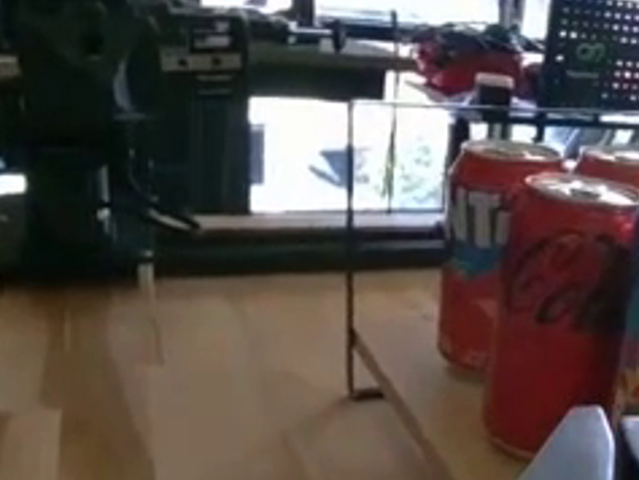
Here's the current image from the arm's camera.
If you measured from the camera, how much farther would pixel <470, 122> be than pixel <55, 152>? 200.7 cm
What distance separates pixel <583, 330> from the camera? 35.4 cm
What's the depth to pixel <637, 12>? 250.1 cm
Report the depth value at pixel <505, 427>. 38.8 cm
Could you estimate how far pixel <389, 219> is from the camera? 89.4 cm
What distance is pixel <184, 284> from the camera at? 74.9 cm
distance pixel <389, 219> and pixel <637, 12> 194.1 cm
